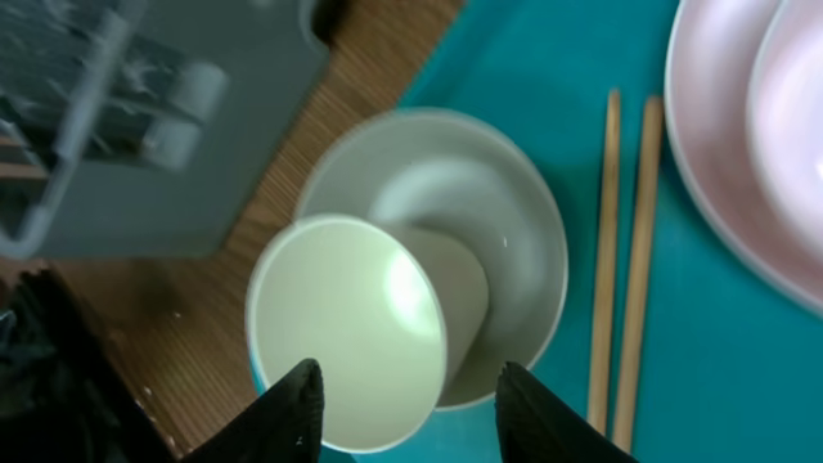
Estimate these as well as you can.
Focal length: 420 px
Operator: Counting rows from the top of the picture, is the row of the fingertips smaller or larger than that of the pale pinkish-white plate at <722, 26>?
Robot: larger
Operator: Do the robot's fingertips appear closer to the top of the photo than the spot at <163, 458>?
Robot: yes
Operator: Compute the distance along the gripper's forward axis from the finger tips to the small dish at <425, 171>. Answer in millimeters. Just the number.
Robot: 130
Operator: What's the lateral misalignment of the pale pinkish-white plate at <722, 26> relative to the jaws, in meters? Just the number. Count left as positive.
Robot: -0.118
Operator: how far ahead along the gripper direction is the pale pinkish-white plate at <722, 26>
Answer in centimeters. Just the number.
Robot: 10.2
